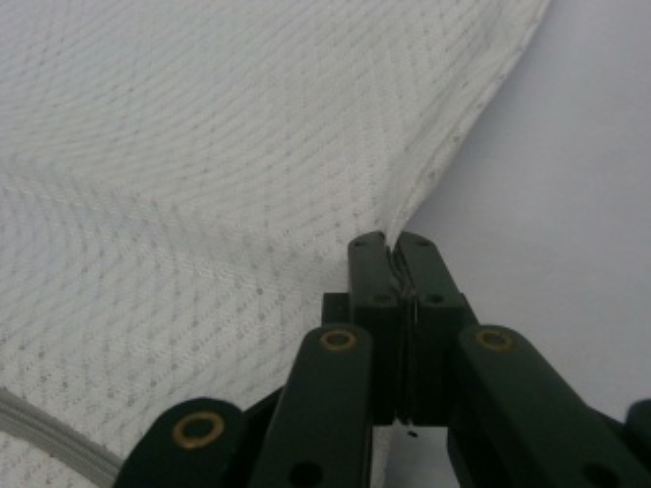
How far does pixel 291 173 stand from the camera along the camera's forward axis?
147 mm

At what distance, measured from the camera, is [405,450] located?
3.86 inches

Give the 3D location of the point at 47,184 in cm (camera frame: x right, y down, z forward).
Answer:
(-10.3, -2.2, 16.9)

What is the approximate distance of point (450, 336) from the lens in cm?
7.5

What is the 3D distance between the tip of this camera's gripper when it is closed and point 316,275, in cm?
2.1

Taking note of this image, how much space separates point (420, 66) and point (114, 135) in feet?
0.383

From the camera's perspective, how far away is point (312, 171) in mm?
146

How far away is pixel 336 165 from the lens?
0.472 ft

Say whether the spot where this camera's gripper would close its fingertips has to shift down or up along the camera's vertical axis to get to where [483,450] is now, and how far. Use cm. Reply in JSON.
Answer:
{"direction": "down", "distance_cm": 2.2}

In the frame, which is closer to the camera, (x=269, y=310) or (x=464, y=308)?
(x=464, y=308)

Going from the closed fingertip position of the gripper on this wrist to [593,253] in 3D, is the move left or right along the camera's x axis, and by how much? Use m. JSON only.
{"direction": "right", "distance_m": 0.063}

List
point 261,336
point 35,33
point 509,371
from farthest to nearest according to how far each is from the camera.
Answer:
point 35,33 > point 261,336 > point 509,371

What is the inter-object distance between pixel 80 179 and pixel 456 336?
0.485 feet

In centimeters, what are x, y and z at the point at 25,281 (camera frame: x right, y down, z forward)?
(-10.2, 1.3, 15.5)

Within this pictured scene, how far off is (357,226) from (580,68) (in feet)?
0.318

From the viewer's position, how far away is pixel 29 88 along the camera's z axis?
188mm

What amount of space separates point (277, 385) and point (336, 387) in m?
0.053

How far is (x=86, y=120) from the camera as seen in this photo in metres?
0.178

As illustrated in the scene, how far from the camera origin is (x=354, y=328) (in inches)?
2.96

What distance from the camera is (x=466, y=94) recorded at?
0.430 feet

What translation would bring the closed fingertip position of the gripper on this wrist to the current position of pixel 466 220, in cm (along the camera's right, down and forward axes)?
(2.9, -1.6, 2.4)

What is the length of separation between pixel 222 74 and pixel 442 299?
0.134 m

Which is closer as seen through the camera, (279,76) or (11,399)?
(11,399)

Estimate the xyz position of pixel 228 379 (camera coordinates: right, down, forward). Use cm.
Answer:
(-2.5, 3.5, 11.5)

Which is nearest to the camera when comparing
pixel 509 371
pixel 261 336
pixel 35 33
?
pixel 509 371

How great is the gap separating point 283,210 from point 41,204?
9.6cm

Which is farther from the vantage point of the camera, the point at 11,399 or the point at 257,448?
the point at 11,399
